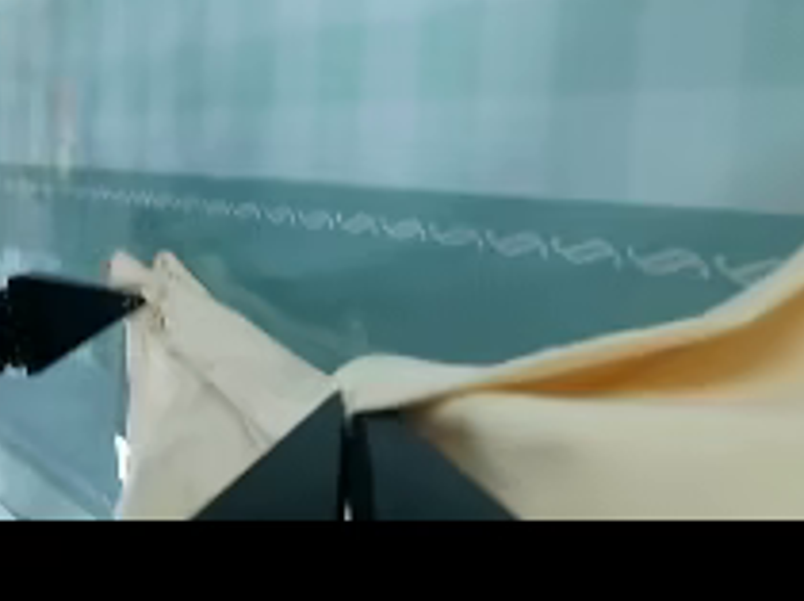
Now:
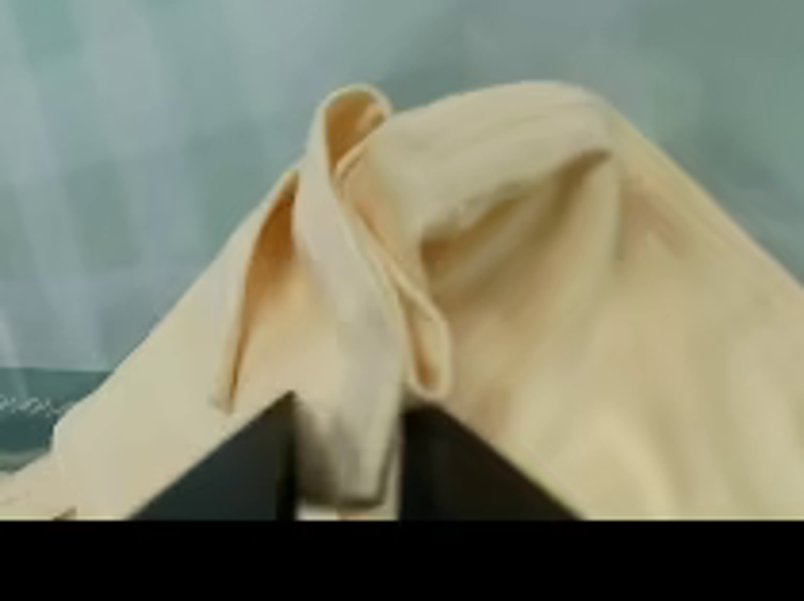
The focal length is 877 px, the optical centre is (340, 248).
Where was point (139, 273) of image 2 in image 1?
[613, 105]
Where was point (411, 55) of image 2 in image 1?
out of view
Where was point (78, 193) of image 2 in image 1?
[563, 21]
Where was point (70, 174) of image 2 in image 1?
[561, 2]
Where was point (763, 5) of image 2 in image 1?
out of view
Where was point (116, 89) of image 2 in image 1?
out of view
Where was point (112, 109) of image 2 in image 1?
out of view
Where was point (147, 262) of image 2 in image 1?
[631, 94]
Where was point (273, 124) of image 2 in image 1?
out of view
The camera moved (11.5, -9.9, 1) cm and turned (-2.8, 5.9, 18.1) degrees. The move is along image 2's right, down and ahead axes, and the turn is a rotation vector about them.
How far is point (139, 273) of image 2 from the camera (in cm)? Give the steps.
In image 1: (613, 105)
Lens distortion: small
Without the rotation = (613, 105) rotated by (2.8, -5.9, -18.1) degrees = (457, 2)
Parallax in x = 457 - 139 = 318 px
Pixels from centre = 457 - 340 = 117 px
Depth = (focal length · move right - pixels from centre · move ahead) / parallax = (877 · 11.5 - 117 · 1) / 318 = (10085.5 - 117) / 318 = 9968.5 / 318 = 31.3 cm
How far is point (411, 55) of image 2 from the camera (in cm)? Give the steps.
In image 1: out of view, so can't triangulate
Estimated depth ≈ 20.8 cm
